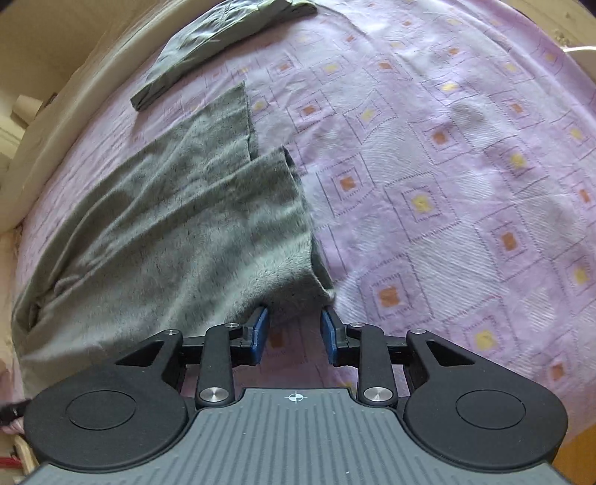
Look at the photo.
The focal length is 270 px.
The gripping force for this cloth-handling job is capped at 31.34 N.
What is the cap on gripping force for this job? The gripping force is capped at 31.34 N.
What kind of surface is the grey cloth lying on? It is lying on a pale purple fabric cover patterned with squares.
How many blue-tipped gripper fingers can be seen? Two blue-tipped gripper fingers can be seen.
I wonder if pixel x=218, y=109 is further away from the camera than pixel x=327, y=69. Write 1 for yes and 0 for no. 1
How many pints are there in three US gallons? There are 24 US pints in three US gallons.
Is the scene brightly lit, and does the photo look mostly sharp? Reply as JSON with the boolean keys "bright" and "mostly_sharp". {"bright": true, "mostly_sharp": true}
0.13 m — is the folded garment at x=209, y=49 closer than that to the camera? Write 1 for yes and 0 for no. 0
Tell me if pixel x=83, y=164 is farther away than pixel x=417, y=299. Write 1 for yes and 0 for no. 1
